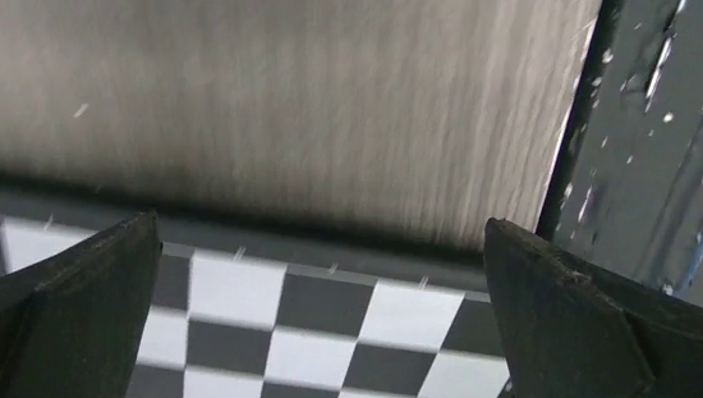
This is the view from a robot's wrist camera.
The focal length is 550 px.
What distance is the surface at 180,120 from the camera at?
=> 7.6 inches
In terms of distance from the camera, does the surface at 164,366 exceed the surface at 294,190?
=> yes
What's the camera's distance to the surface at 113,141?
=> 7.9 inches
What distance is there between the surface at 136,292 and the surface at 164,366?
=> 5.4 inches
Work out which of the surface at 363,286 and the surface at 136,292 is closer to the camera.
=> the surface at 136,292
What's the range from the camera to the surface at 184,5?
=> 6.6 inches
